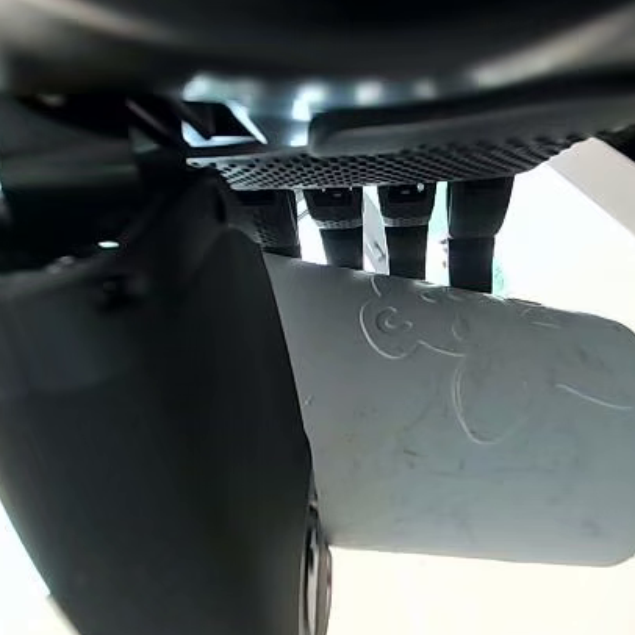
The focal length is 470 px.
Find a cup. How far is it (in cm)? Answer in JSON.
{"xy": [490, 434], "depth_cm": 9.2}
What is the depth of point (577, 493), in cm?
9.5
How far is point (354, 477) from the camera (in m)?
0.088
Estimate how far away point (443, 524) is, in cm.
9.2
